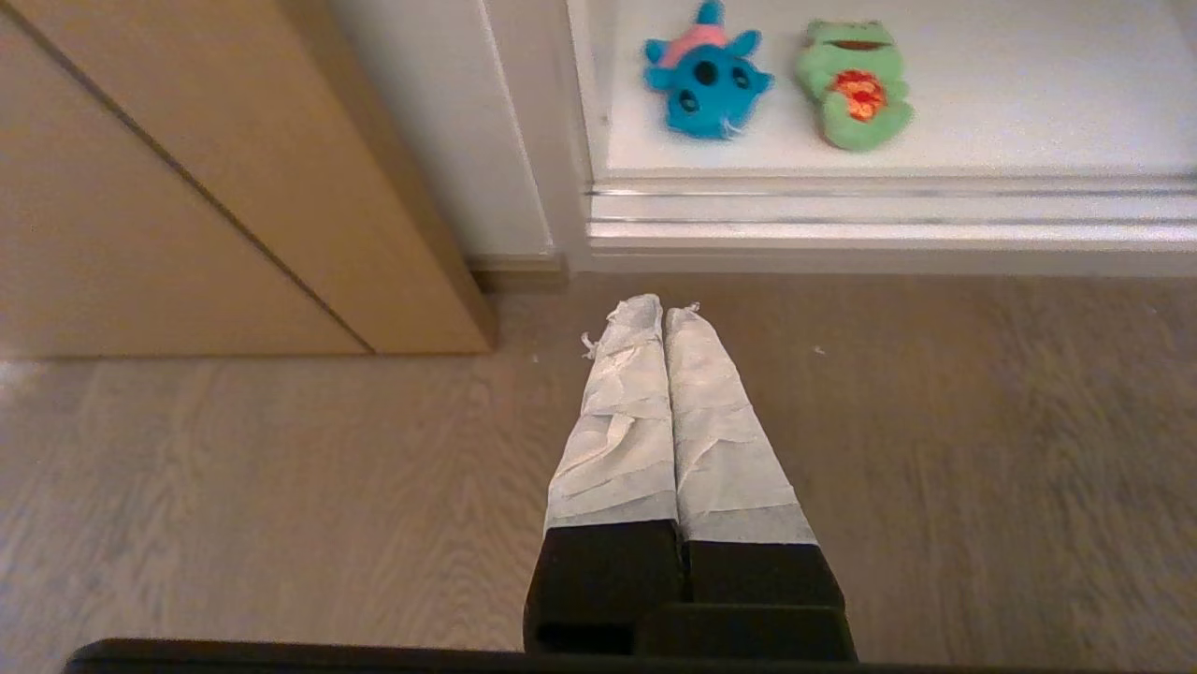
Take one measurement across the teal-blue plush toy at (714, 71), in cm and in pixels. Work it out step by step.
True size: about 15.8 cm
Endpoints: (665, 106), (759, 41)
Apparent size = sqrt((759 - 665)^2 + (106 - 41)^2) = 114 px
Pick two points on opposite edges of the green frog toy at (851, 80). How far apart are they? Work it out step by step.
True size: about 12.0 cm
Endpoints: (812, 99), (900, 58)
Apparent size = sqrt((900 - 812)^2 + (99 - 58)^2) = 97 px
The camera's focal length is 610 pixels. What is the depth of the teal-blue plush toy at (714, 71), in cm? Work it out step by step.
Distance from the camera = focal length * true size / apparent size = 610 * 15.8 / 114 = 84.5 cm
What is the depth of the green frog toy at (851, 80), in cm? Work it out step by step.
Distance from the camera = focal length * true size / apparent size = 610 * 12.0 / 97 = 75.5 cm
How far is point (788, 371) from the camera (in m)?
0.781
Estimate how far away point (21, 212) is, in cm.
52.4
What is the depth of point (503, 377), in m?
0.812
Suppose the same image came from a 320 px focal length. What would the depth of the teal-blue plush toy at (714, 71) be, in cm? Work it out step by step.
Distance from the camera = focal length * true size / apparent size = 320 * 15.8 / 114 = 44.4 cm
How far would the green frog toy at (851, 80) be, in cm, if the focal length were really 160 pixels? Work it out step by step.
Distance from the camera = focal length * true size / apparent size = 160 * 12.0 / 97 = 19.8 cm
